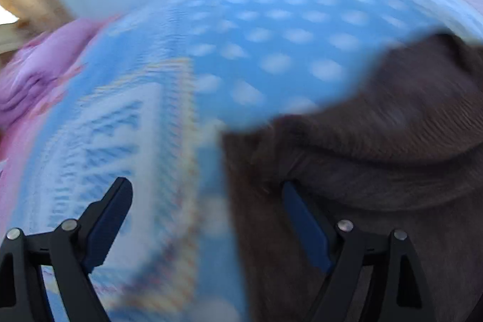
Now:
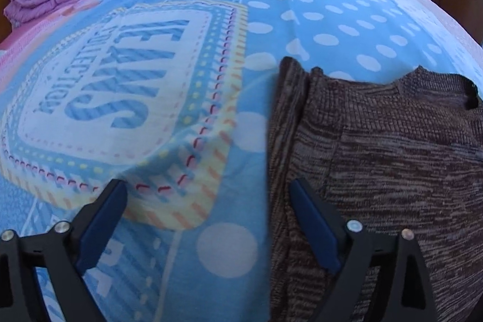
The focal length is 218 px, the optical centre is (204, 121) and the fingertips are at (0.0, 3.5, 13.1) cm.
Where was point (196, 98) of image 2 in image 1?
[164, 194]
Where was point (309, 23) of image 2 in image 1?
[255, 48]
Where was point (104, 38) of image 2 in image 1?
[79, 138]
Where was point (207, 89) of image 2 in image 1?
[172, 182]
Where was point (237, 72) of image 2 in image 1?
[193, 154]
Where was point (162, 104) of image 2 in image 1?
[140, 207]
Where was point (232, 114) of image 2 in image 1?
[196, 205]
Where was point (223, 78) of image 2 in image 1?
[182, 164]
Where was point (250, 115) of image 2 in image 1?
[212, 201]
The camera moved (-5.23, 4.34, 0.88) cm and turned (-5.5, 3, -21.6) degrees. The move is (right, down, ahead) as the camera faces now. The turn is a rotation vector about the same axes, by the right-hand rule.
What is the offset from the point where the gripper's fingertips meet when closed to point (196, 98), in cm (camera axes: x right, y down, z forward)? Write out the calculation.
Same point in image 1: (164, 194)
Lens distortion: small
Without the rotation = (164, 194) rotated by (5.5, -3, 21.6) degrees = (133, 151)
Parallax in x = 133 - 196 = -63 px
Pixels from centre = 133 - 204 = -71 px
Depth = (focal length * move right - pixels from centre * move ahead) / parallax = (218 * (-5.23) - (-71) * 0.88) / (-63) = (-1140.14 - (-62.48)) / (-63) = -1077.66 / (-63) = 17.1 cm
Right of the camera = (x - centre x) * depth / focal length = (196 - 204) * 17.1 / 218 = -0.6 cm
Down from the camera = (y - centre y) * depth / focal length = (98 - 121) * 17.1 / 218 = -1.8 cm
Offset = (right, down, depth) - fingertips = (-0.6, -1.8, 17.1) - (0.0, 3.5, 13.1) = (-0.6, -5.3, 4.0) cm
Between the fingers? no
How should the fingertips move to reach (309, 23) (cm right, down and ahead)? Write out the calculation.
Same point in image 1: (255, 48)
Lens distortion: too large to triangulate
Depth by eye ~ 23.4 cm
Right of the camera ~ 13.5 cm
Down from the camera ~ -12.6 cm
Offset = (right, down, depth) - fingertips = (13.5, -12.6, 23.4) - (0.0, 3.5, 13.1) = (13.5, -16.1, 10.3) cm
Between the fingers? no
